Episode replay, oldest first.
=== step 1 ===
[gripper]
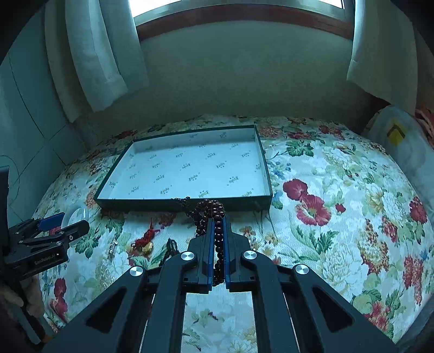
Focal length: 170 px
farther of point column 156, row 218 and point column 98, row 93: point column 98, row 93
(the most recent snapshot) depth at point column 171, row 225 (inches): 9.8
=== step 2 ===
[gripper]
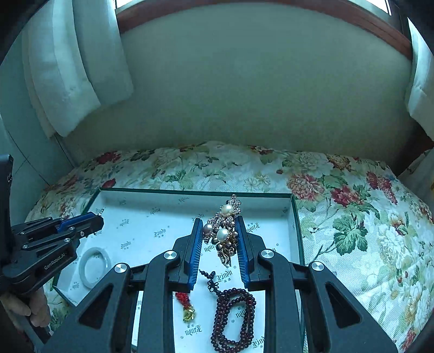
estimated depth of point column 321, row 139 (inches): 14.8
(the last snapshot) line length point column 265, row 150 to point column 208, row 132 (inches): 6.3
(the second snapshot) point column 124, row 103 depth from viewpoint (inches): 15.3
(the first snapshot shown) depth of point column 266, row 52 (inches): 16.3
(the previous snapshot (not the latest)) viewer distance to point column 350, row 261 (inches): 6.3
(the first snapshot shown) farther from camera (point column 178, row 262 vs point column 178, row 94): point column 178, row 94
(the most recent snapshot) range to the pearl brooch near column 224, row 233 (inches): 4.2
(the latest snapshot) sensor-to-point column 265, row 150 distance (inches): 14.0
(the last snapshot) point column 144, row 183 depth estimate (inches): 12.4
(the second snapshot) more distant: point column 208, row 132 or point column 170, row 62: point column 208, row 132
